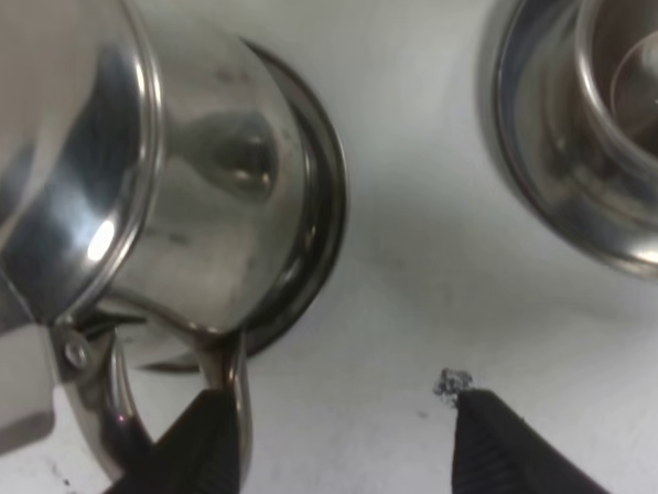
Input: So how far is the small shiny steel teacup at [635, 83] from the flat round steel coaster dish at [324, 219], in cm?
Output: The Euclidean distance from the small shiny steel teacup at [635, 83] to the flat round steel coaster dish at [324, 219] measures 8.3 centimeters.
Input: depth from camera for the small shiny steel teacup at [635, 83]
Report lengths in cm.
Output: Relative to the camera, the small shiny steel teacup at [635, 83] sits at a depth of 16.3 centimeters.
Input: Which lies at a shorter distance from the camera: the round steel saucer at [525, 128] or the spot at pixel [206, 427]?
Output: Between the round steel saucer at [525, 128] and the spot at pixel [206, 427], the one more in the foreground is the spot at pixel [206, 427].
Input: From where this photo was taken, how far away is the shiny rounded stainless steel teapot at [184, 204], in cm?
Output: The shiny rounded stainless steel teapot at [184, 204] has a depth from the camera of 10.9 centimeters.
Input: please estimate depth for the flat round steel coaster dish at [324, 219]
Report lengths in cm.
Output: The z-distance from the camera to the flat round steel coaster dish at [324, 219] is 17.7 centimeters.
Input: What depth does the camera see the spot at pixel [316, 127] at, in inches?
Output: Seen from the camera, the spot at pixel [316, 127] lies at a depth of 7.1 inches.
